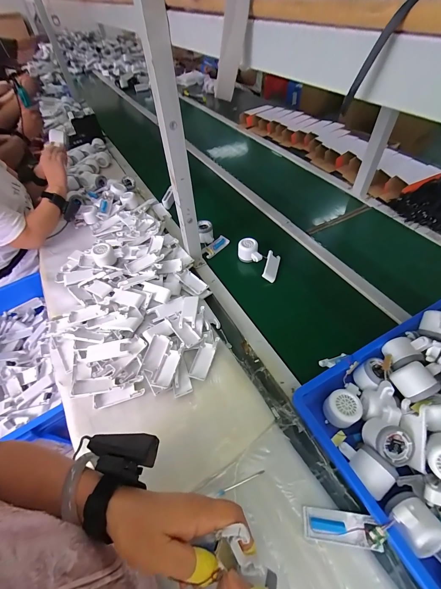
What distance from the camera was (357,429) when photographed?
0.484 metres

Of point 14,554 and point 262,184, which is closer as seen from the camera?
point 14,554

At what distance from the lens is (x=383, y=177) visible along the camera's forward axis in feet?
3.303

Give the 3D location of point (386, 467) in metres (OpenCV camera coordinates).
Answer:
(0.257, 0.269, 0.409)

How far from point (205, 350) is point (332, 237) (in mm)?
609

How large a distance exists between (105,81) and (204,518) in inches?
115.26

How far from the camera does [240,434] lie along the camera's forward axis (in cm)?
49.2

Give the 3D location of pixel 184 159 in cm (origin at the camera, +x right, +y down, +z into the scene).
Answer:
(-8.1, -30.3, 58.9)

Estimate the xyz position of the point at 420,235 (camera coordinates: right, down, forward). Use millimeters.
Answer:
(647, -190, 852)

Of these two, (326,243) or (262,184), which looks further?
(262,184)

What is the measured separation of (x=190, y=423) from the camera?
50.5 cm

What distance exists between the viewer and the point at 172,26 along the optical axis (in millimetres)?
443

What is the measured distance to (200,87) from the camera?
205.6 cm

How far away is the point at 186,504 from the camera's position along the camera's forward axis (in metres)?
0.249

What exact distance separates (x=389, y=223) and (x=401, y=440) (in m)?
0.744

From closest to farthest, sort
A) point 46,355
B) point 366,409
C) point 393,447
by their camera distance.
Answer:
point 393,447 → point 366,409 → point 46,355

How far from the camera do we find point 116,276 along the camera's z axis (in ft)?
2.275

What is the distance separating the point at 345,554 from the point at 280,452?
15.1 centimetres

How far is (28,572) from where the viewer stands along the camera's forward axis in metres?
0.188

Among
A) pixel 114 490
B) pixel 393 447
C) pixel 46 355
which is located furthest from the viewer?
pixel 46 355

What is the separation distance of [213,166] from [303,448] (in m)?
1.121

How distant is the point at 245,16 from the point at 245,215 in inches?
27.76
